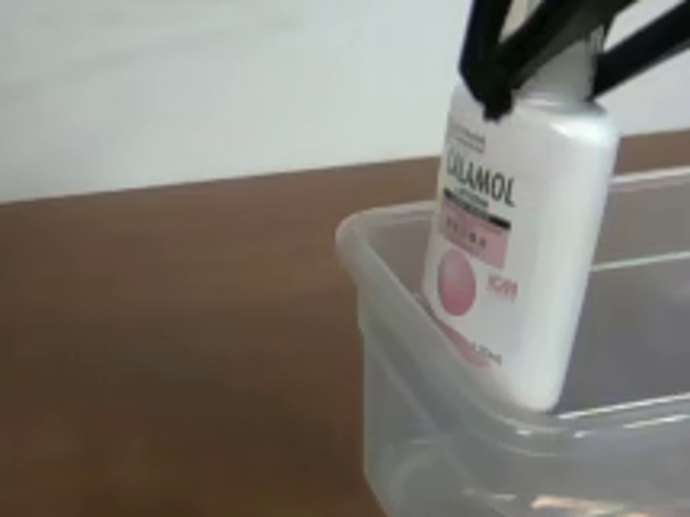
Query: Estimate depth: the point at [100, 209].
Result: around 23.6 inches
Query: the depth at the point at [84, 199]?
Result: around 24.0 inches
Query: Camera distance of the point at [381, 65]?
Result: around 25.2 inches
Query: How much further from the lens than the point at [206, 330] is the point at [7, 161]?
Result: around 4.4 inches
